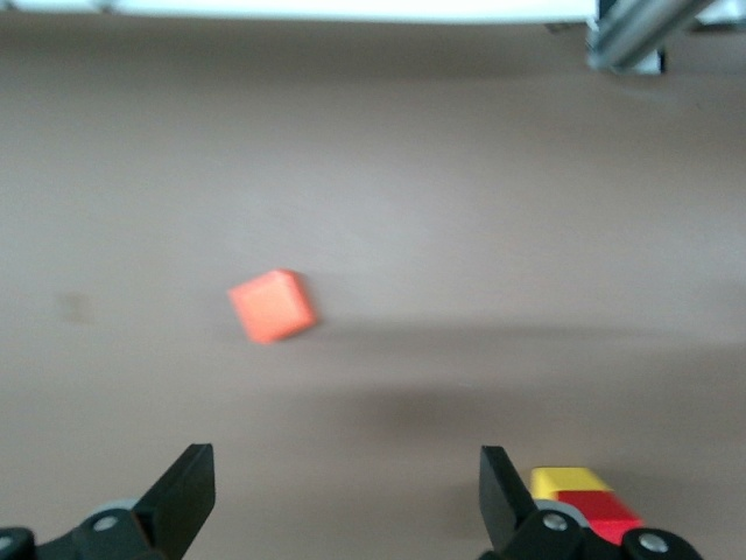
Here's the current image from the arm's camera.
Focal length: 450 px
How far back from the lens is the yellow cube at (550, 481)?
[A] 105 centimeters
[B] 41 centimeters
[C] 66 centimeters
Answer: B
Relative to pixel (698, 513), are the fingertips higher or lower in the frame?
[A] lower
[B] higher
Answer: B
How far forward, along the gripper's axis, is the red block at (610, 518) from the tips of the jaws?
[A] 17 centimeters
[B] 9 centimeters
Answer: A
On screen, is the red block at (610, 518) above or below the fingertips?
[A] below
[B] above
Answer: A
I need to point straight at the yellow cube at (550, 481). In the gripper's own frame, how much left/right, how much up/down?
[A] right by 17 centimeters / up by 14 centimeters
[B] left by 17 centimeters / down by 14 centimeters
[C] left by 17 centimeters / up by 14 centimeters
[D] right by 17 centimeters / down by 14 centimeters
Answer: D
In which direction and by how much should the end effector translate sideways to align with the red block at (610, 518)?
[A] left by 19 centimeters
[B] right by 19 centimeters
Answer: B
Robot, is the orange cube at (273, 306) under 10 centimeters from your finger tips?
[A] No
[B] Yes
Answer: A
